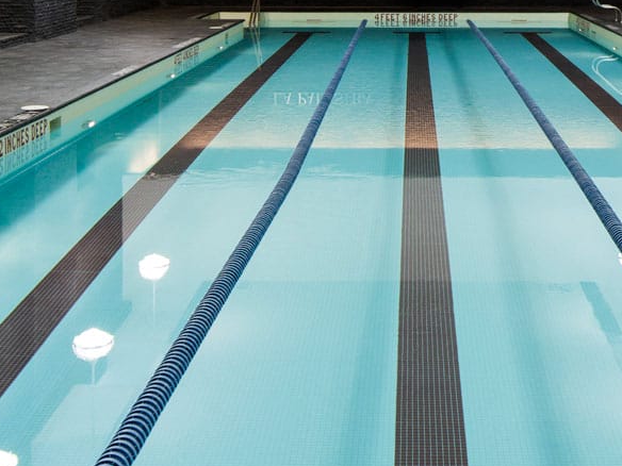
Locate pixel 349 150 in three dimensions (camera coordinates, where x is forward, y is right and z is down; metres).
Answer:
(7.23, 0.24, -0.50)

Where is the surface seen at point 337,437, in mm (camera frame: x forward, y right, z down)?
(3278, 76, 547)

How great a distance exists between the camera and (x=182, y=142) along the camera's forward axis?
7.65m

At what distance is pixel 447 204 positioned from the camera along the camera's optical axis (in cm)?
586

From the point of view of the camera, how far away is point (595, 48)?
1333 cm

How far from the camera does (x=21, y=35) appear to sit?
12016 millimetres

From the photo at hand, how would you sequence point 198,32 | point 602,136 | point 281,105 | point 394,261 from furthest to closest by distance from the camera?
point 198,32 > point 281,105 > point 602,136 > point 394,261

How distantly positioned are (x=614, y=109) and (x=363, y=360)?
548cm

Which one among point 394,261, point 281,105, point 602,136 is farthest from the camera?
point 281,105

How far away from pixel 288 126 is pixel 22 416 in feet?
16.0

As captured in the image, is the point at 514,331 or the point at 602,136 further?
the point at 602,136

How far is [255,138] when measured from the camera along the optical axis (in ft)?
25.3

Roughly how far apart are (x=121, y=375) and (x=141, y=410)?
2.00ft

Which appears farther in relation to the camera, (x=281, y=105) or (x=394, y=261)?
(x=281, y=105)

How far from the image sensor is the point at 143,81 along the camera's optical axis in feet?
32.9

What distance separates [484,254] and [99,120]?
418 cm

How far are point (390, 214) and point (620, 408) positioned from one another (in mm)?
2362

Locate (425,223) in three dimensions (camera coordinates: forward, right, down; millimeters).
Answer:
(5495, 532, -43)

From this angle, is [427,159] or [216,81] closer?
[427,159]

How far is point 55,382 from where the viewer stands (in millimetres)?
3721

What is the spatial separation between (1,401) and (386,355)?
1.16m

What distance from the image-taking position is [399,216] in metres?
5.62

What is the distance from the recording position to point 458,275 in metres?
4.73
